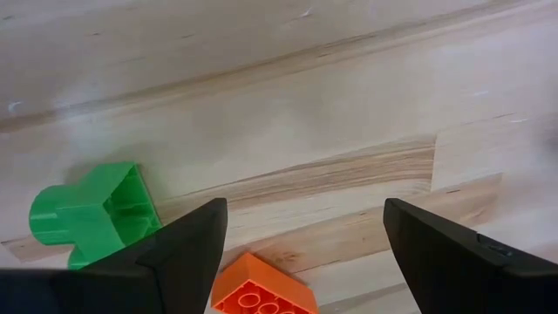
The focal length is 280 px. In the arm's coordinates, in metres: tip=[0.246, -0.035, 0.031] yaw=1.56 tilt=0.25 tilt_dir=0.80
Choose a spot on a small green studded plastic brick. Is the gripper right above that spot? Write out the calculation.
Small green studded plastic brick: pixel (96, 215)
Going straight down, the gripper lands at: (286, 157)
Gap right in the picture ~ -0.080 m
Gap up in the picture ~ 0.000 m
Picture right, in the arm's axes = (cos(yaw), sin(yaw)) = (cos(1.56), sin(1.56)) = (0.011, 1.000)
Picture up, in the arm's axes = (-sin(yaw), cos(yaw)) = (-1.000, 0.011)
Move = gap right * picture right + gap up * picture up = -0.080 * (0.011, 1.000) + 0.000 * (-1.000, 0.011) = (-0.001, -0.080) m
Goal = tip + move = (0.246, -0.035) + (-0.001, -0.080) = (0.245, -0.115) m
Length of the move = sqrt((-0.001)**2 + (-0.080)**2) = 0.080 m
Lined up (within 0.02 m)? 0.080 >= 0.02, so no
